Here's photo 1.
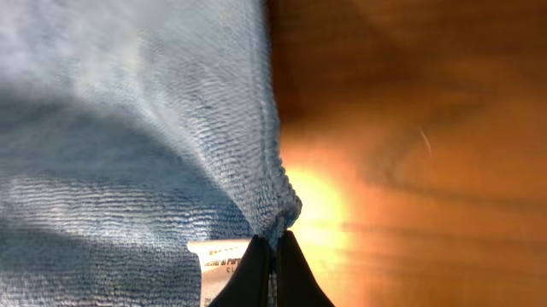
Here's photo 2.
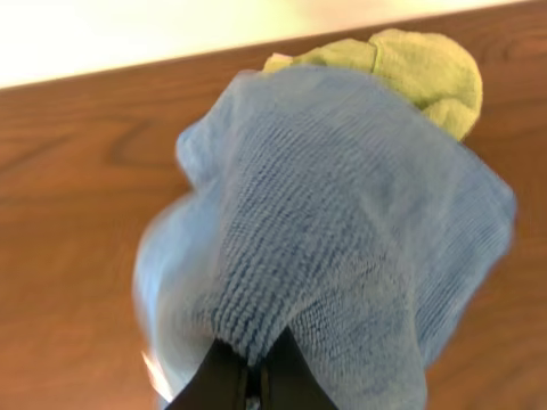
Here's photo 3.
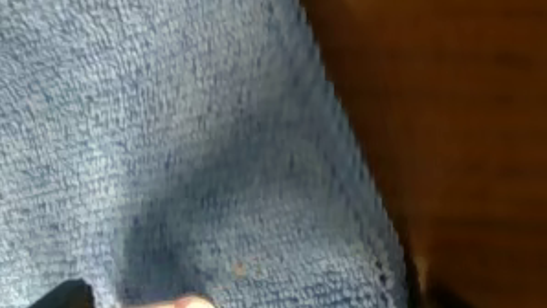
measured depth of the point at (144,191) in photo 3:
0.103 metres.
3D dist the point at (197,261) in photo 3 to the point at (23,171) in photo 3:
0.038 metres.
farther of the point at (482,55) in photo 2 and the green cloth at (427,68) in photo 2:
The point at (482,55) in photo 2.
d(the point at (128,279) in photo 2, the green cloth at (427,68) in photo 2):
0.279 metres.
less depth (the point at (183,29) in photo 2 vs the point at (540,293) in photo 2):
The point at (540,293) in photo 2.
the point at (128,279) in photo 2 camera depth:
0.289 metres.
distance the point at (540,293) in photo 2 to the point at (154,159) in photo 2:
0.324 metres.
